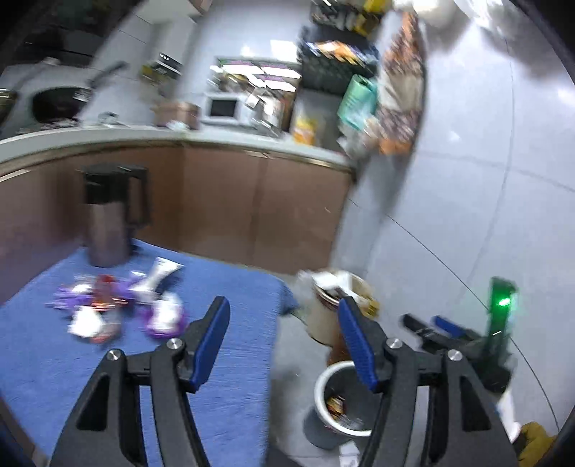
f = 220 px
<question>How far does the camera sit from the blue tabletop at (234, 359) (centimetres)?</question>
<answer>30.6</answer>
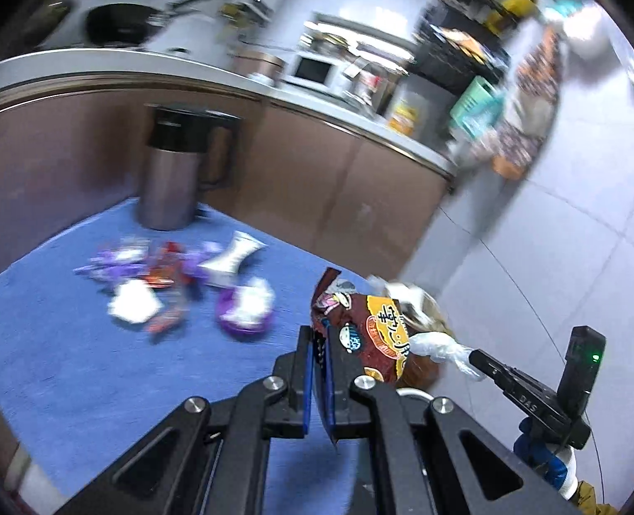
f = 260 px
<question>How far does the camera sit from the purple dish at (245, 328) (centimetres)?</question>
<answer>31.4</answer>
